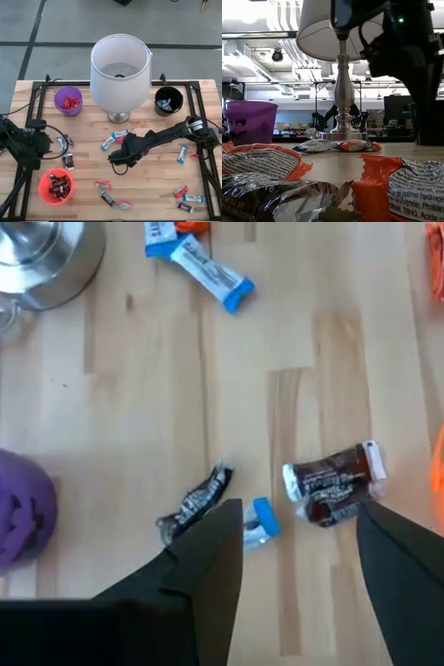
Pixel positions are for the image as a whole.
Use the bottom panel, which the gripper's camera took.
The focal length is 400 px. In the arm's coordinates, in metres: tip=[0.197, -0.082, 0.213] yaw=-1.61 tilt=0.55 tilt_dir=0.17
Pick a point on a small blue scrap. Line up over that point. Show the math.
Small blue scrap: pixel (262, 522)
Spot straight below the gripper: (312, 521)
Offset right in the picture ~ -0.039 m
Offset up in the picture ~ -0.001 m
Picture right, in the arm's axes = (cos(yaw), sin(yaw)) = (cos(-1.61), sin(-1.61)) = (-0.039, -0.999)
Picture up, in the arm's axes = (-sin(yaw), cos(yaw)) = (0.999, -0.039)
Move = offset right * picture right + offset up * picture up = -0.039 * (-0.039, -0.999) + (-0.001) * (0.999, -0.039) = (0.001, 0.039) m
New position = tip + move = (0.197, -0.082) + (0.001, 0.039) = (0.198, -0.043) m
Length of the move = sqrt(0.001**2 + 0.039**2) = 0.039 m
Lined up to begin with (within 0.02 m)? 0.039 >= 0.02, so no
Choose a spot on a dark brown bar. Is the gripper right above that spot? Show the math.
Dark brown bar: pixel (334, 476)
Spot straight below the gripper: (312, 521)
Offset right in the picture ~ 0.019 m
Offset up in the picture ~ 0.035 m
Picture right, in the arm's axes = (cos(yaw), sin(yaw)) = (cos(-1.61), sin(-1.61)) = (-0.039, -0.999)
Picture up, in the arm's axes = (-sin(yaw), cos(yaw)) = (0.999, -0.039)
Move = offset right * picture right + offset up * picture up = 0.019 * (-0.039, -0.999) + 0.035 * (0.999, -0.039) = (0.034, -0.020) m
New position = tip + move = (0.197, -0.082) + (0.034, -0.020) = (0.231, -0.102) m
Length of the move = sqrt(0.034**2 + (-0.020)**2) = 0.039 m
Lined up (within 0.02 m)? 0.039 >= 0.02, so no
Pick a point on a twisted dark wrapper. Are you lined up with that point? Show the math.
Twisted dark wrapper: pixel (196, 502)
Spot straight below the gripper: (312, 521)
Offset right in the picture ~ -0.094 m
Offset up in the picture ~ 0.015 m
Picture right, in the arm's axes = (cos(yaw), sin(yaw)) = (cos(-1.61), sin(-1.61)) = (-0.039, -0.999)
Picture up, in the arm's axes = (-sin(yaw), cos(yaw)) = (0.999, -0.039)
Move = offset right * picture right + offset up * picture up = -0.094 * (-0.039, -0.999) + 0.015 * (0.999, -0.039) = (0.019, 0.093) m
New position = tip + move = (0.197, -0.082) + (0.019, 0.093) = (0.216, 0.011) m
Length of the move = sqrt(0.019**2 + 0.093**2) = 0.095 m
Lined up (within 0.02 m)? 0.095 >= 0.02, so no
